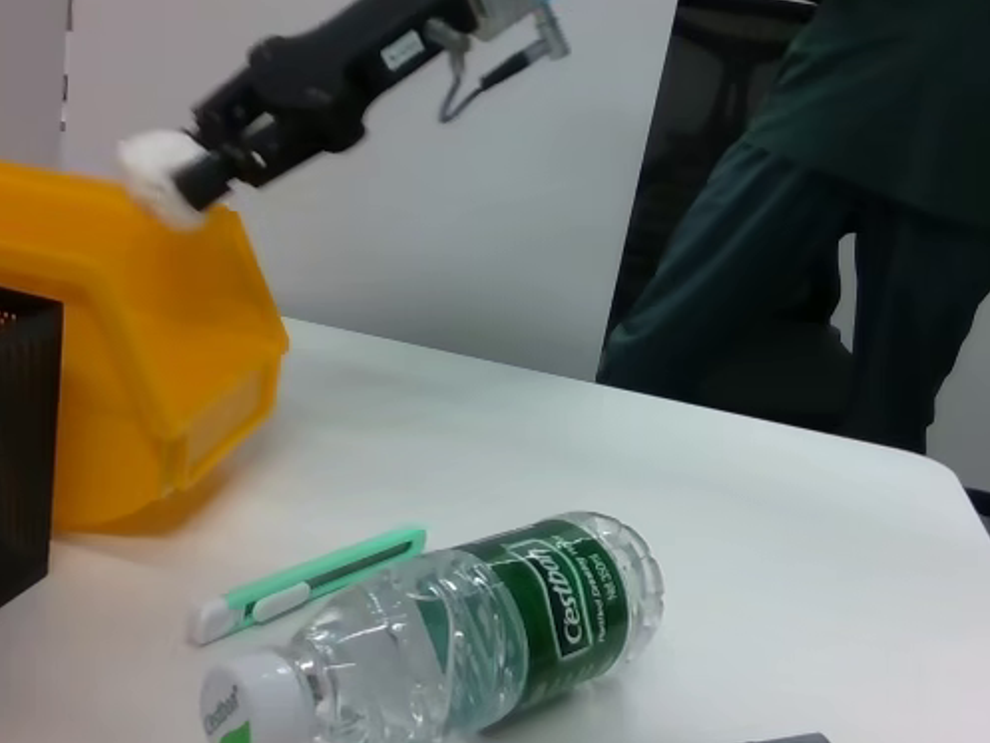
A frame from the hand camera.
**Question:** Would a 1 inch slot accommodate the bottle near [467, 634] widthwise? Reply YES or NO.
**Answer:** NO.

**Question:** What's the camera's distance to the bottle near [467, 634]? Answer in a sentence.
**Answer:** The bottle near [467, 634] is at a depth of 0.381 metres.

